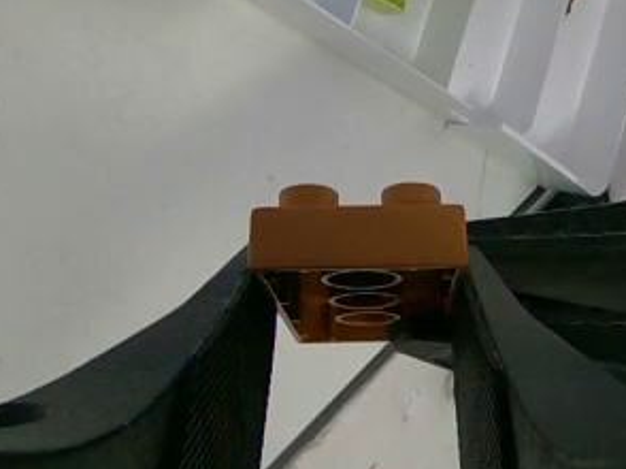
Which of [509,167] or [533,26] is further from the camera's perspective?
[509,167]

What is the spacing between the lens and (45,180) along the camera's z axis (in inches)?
13.85

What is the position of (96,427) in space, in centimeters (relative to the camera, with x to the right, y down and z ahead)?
(-1.8, 1.6, 7.3)

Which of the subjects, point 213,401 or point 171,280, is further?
point 171,280

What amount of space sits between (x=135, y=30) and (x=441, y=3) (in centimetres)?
18.9

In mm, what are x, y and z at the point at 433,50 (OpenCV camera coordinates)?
(69, -105, 463)

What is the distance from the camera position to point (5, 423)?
7.5 centimetres

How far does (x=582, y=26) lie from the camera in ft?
1.905

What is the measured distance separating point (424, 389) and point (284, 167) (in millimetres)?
183

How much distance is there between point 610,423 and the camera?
7.3 centimetres

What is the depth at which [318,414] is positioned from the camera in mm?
476

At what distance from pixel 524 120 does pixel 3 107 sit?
0.999 feet

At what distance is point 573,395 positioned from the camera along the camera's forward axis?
0.265ft

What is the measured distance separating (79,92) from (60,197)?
44mm

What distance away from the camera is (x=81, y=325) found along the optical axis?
0.374 m

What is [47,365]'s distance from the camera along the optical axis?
36.8 cm

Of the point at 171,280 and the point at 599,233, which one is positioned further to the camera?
the point at 171,280

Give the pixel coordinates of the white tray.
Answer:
(561, 54)
